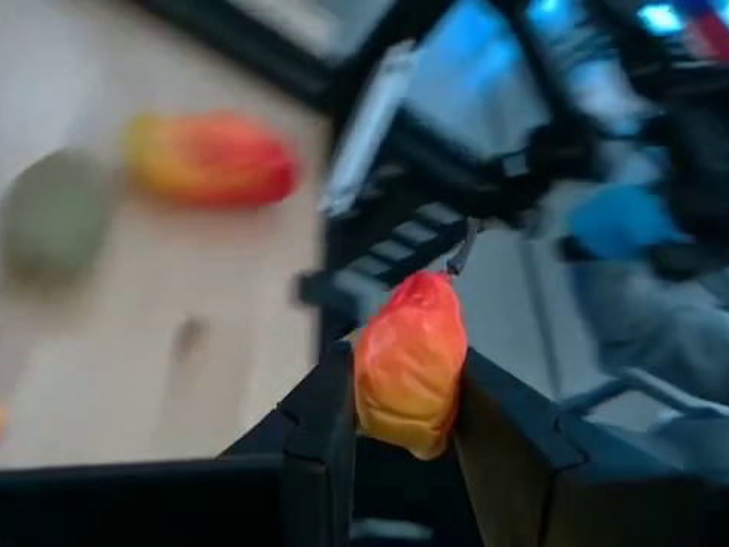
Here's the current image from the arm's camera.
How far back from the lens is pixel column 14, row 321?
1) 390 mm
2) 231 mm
2)

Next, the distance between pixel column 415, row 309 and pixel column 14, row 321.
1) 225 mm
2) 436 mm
1)

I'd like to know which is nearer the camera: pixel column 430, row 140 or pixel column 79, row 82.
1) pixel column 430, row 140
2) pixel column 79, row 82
2)

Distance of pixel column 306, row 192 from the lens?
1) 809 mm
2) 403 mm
2)

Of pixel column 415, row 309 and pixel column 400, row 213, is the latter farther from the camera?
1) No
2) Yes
2)

